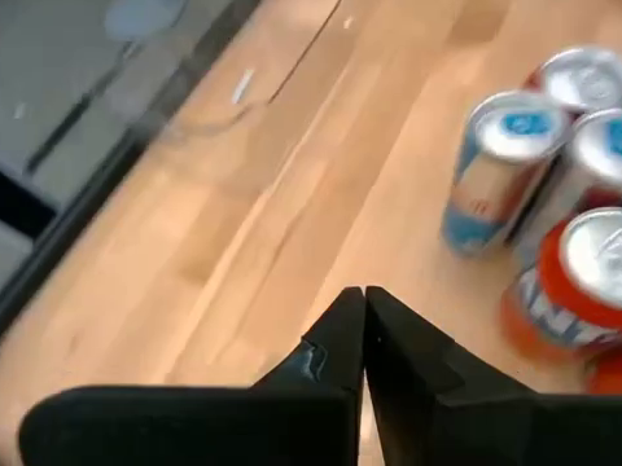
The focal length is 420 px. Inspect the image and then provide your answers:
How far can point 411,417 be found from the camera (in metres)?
0.065

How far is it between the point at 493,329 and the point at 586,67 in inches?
7.26

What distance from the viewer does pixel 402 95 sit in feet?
1.382

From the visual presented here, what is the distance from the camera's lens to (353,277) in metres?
0.345

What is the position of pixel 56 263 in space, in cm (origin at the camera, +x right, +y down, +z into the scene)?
(-24.0, 2.9, 39.3)

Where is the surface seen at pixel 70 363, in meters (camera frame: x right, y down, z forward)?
(-0.202, 0.110, 0.350)

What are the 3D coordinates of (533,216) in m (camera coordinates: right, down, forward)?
(0.152, -0.011, 0.286)

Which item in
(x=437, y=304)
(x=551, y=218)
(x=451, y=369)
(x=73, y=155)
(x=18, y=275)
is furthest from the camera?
(x=73, y=155)

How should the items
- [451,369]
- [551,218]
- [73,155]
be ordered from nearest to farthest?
[451,369], [551,218], [73,155]

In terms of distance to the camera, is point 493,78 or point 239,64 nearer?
point 493,78

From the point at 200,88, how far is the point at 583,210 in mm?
393

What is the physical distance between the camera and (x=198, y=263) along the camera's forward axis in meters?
0.373

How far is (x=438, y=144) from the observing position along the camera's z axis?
39.0 centimetres

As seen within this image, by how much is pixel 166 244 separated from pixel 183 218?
0.095 feet

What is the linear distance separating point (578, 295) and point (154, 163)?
1.261 ft

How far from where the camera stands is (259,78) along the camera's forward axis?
46.3 cm

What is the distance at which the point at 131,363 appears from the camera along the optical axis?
343 mm

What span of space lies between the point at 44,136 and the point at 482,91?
1.804 metres

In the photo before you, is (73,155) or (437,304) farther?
(73,155)

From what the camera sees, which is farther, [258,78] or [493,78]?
[258,78]

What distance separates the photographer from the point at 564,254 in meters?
0.207

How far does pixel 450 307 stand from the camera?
1.055ft

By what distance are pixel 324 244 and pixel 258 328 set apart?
9.0cm
